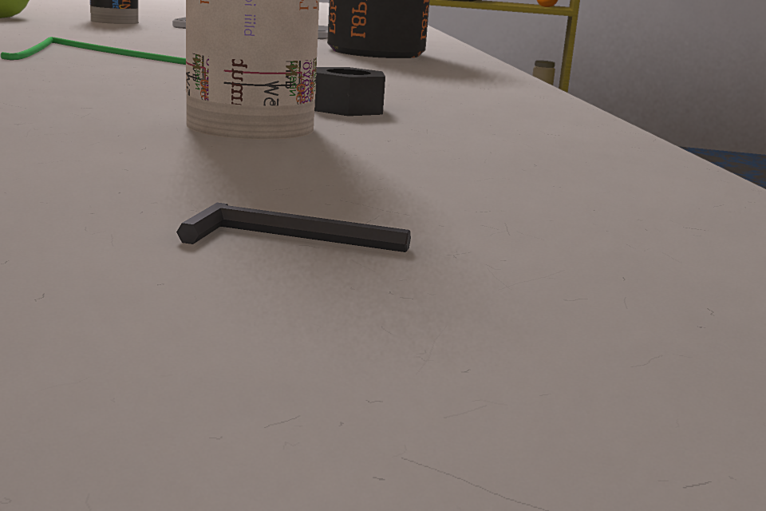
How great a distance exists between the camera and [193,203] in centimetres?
28.5

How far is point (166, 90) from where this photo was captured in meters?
0.502

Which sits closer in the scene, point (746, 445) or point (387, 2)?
point (746, 445)

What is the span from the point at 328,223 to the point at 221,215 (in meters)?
0.033

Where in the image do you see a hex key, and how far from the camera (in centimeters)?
[292,227], 25.6 centimeters

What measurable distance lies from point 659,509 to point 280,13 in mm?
290

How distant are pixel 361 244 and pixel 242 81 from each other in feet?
0.508

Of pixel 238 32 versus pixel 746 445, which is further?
pixel 238 32

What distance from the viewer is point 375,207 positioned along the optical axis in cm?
29.5

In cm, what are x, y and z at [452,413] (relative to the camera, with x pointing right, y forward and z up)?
(1.3, 16.3, -2.9)

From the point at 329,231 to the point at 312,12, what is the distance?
169 mm

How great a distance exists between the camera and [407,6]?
2.419 ft

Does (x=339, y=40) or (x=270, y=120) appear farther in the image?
(x=339, y=40)

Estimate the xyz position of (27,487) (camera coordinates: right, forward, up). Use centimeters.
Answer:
(-5.4, 13.2, -3.5)

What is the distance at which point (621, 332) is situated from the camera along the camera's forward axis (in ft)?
0.675

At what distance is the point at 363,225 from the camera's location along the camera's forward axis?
0.254 meters

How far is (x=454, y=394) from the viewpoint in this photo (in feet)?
0.559

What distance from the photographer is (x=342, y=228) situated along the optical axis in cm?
25.3
